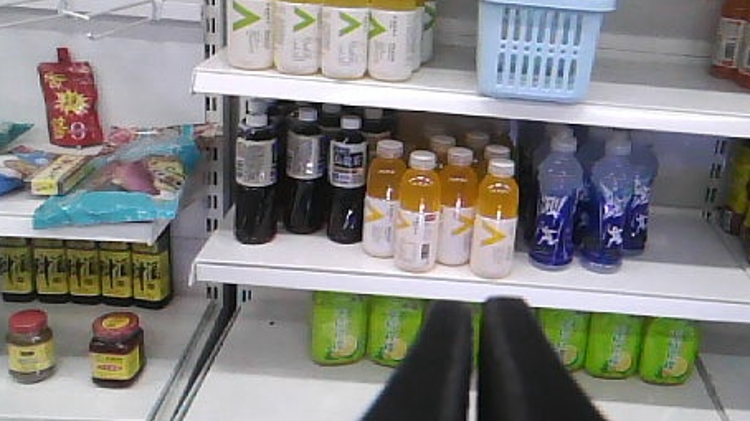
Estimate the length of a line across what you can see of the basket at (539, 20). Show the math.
Physical size ≈ 16.9 cm
Edge pixels: (477, 15), (602, 25)
Size in the image = √((602 − 477)² + (25 − 15)²) = 125 px
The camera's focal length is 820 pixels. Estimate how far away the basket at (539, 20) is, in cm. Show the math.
Depth = focal length × physical size / size in the image = 820 × 16.9 / 125 = 110.9 cm
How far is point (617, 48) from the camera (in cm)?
149.1
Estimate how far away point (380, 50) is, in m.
1.151
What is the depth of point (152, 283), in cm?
154.3
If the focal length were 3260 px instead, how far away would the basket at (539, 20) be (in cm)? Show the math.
Depth = focal length × physical size / size in the image = 3260 × 16.9 / 125 = 440.8 cm
